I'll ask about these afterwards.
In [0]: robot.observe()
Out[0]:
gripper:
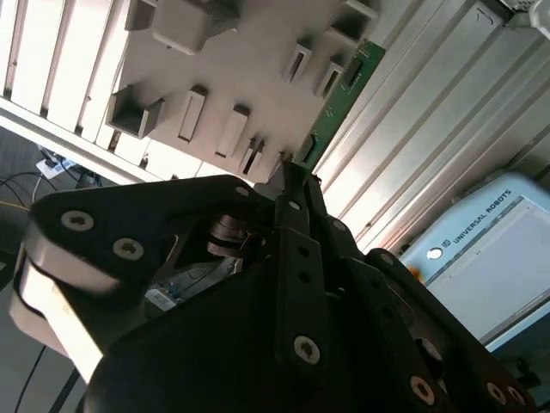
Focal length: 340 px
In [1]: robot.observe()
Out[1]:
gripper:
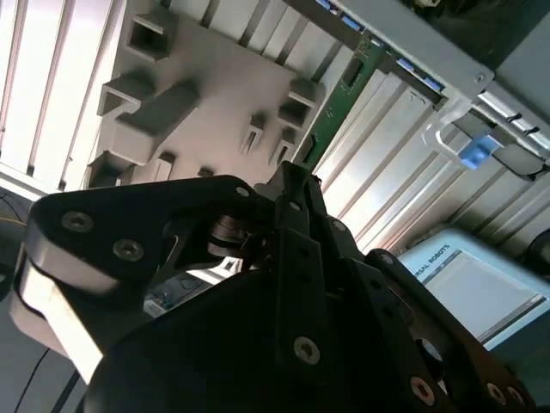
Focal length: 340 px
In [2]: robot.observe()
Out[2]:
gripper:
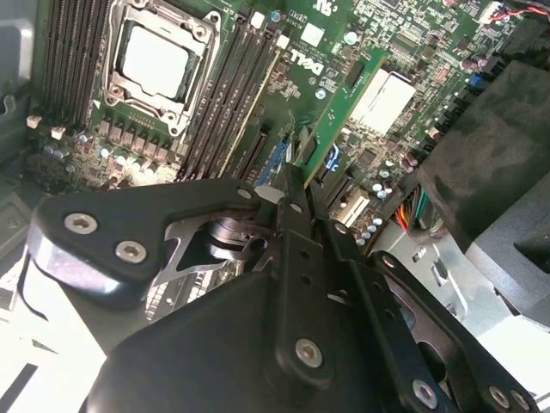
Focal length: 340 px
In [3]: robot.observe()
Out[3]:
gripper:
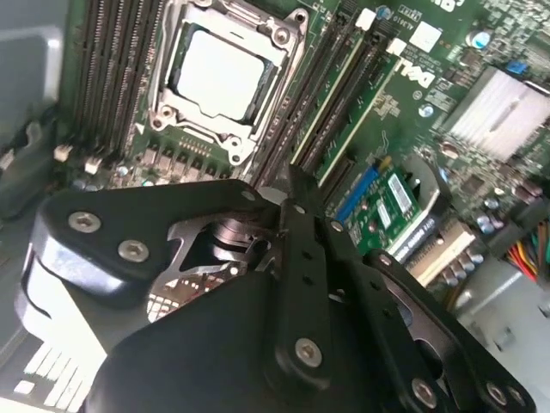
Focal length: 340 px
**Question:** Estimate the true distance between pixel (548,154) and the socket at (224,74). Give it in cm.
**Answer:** 21.2 cm

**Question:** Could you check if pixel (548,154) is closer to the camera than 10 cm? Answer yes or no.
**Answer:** No

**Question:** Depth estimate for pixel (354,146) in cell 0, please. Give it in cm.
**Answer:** 37.9 cm

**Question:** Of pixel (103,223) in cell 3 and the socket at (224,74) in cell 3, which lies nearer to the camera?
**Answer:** Pixel (103,223) in cell 3

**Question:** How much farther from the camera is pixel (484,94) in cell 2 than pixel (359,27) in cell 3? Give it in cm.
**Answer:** 5.5 cm

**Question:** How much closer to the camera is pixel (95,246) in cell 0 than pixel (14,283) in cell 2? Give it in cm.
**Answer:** 17.6 cm

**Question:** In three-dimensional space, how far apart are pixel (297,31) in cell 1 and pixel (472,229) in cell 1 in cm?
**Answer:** 31.7 cm

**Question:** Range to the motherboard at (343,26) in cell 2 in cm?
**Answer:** 23.6 cm

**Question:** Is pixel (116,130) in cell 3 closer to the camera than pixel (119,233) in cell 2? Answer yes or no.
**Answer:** No

